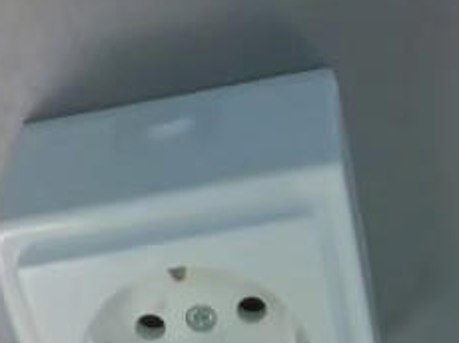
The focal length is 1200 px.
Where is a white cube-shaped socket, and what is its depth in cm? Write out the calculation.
Location: (176, 250)
Opposite edges: (13, 323), (363, 265)
Apparent size = sqrt((363 - 13)^2 + (323 - 265)^2) = 355 px
True size ≈ 6.0 cm
Distance from the camera = focal length * true size / apparent size = 1200 * 6.0 / 355 = 20.3 cm
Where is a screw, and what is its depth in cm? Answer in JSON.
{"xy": [200, 318], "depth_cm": 22.0}
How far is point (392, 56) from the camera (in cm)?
23.0
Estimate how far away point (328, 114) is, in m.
0.211
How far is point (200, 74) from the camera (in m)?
0.232
